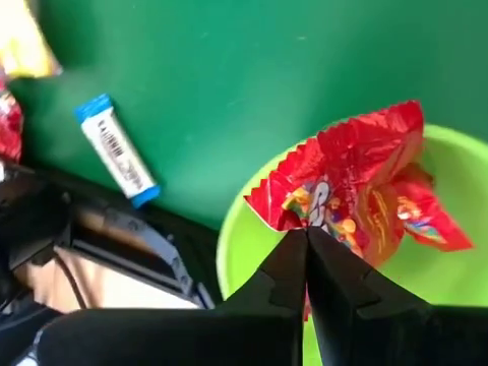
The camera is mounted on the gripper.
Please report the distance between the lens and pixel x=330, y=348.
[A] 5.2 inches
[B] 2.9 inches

B

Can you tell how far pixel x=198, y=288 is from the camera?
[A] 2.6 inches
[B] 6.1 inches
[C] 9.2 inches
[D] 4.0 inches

C

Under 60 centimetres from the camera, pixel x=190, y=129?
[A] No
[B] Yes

B

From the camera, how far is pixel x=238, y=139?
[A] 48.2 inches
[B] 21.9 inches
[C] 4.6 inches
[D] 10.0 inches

D

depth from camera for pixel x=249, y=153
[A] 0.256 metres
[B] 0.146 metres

A

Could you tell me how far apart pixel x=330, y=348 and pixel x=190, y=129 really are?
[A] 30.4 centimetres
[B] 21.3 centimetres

B

